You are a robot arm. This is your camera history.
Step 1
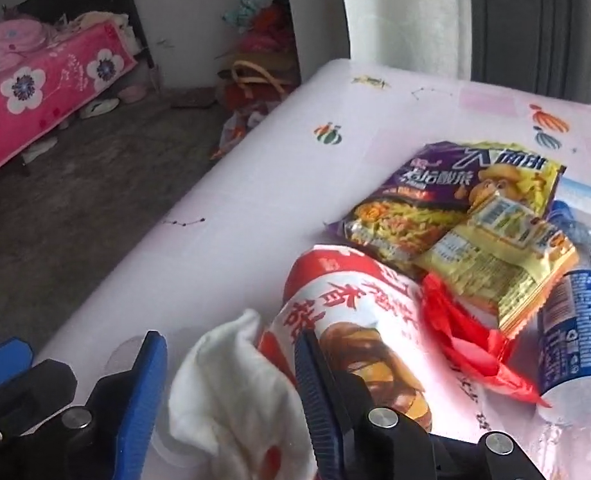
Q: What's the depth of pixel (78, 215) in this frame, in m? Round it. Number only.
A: 1.3
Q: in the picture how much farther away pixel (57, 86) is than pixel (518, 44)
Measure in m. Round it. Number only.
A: 0.8
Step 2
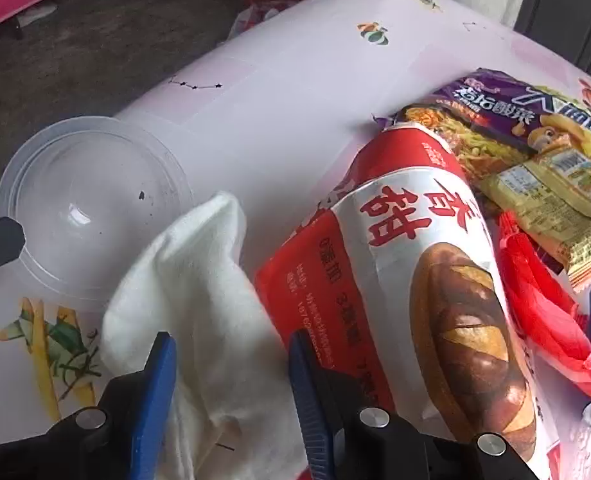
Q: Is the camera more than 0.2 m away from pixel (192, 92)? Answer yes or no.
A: yes
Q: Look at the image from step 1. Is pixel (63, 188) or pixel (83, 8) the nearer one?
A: pixel (63, 188)
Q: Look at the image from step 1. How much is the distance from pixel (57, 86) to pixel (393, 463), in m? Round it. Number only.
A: 2.1
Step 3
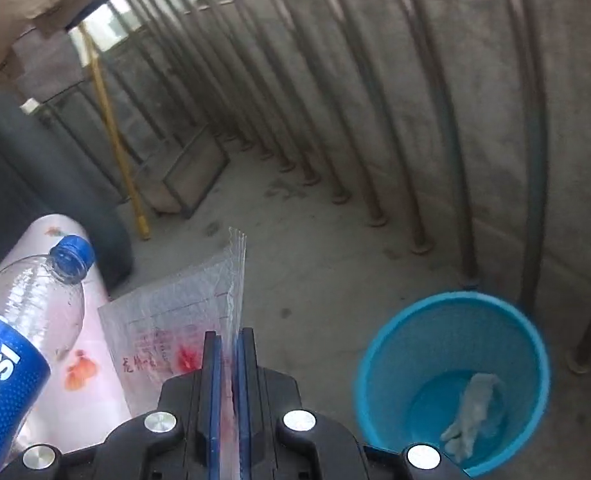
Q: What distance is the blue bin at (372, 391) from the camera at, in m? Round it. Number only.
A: 0.5
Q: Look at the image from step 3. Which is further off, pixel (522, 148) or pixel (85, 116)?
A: pixel (85, 116)
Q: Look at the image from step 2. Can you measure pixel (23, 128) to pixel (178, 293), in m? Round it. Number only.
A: 1.2
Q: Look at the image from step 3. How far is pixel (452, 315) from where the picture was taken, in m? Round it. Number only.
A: 0.5
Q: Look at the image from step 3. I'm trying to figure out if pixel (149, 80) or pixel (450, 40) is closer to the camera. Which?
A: pixel (450, 40)
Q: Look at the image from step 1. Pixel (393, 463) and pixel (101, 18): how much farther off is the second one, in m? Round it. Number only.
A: 1.8
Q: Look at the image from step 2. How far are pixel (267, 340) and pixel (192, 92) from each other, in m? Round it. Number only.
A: 0.3
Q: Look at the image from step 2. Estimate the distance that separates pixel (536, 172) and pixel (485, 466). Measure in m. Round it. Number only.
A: 0.2
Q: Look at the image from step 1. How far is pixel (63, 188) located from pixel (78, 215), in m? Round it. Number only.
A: 0.3
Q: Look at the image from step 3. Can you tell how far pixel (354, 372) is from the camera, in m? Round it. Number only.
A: 0.7
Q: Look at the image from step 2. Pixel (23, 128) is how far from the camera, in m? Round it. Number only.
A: 1.0
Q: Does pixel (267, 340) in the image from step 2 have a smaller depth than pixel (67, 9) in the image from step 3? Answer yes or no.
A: yes
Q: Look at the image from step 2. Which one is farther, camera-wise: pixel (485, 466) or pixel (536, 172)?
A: pixel (536, 172)
